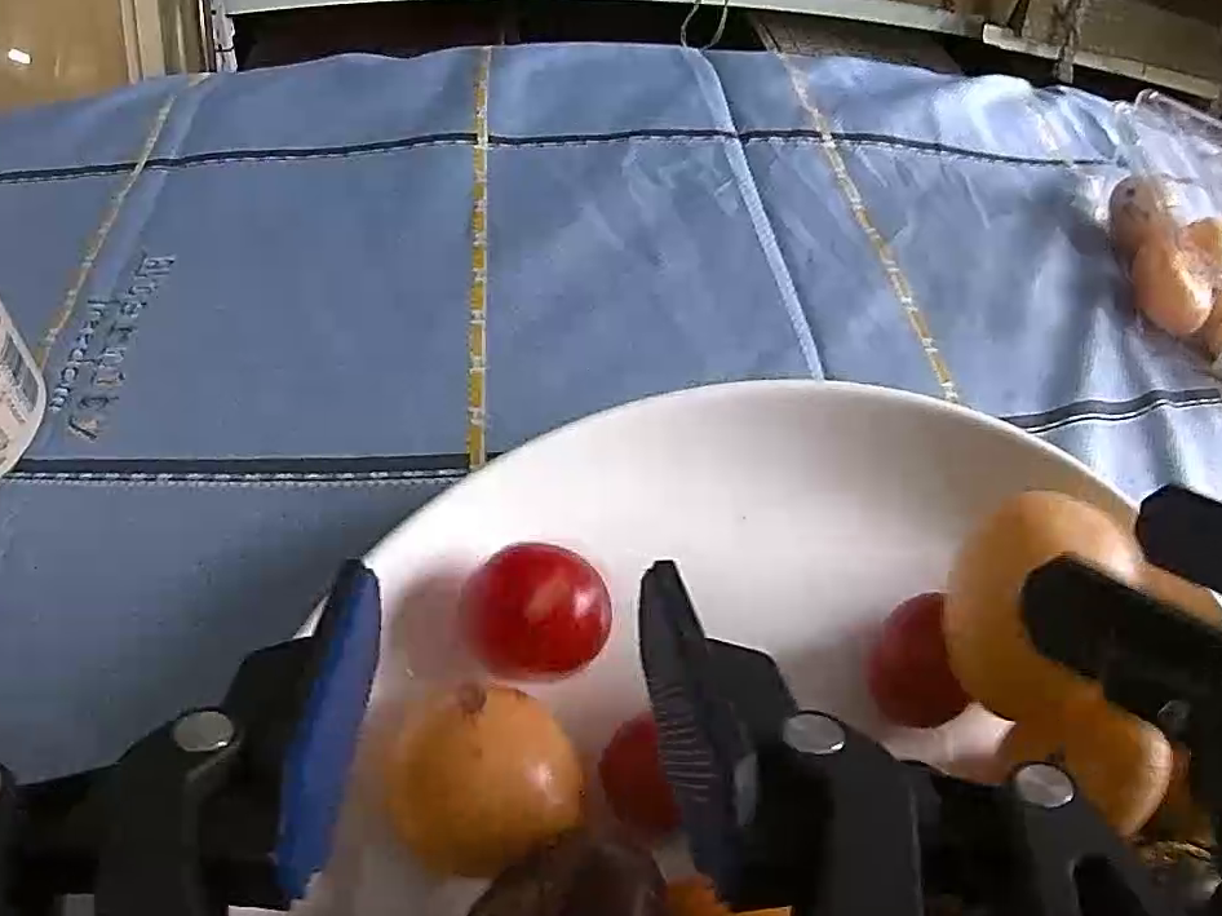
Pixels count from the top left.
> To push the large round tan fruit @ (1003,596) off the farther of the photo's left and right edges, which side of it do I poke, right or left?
Right.
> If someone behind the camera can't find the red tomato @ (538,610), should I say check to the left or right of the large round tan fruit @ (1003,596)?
Left.
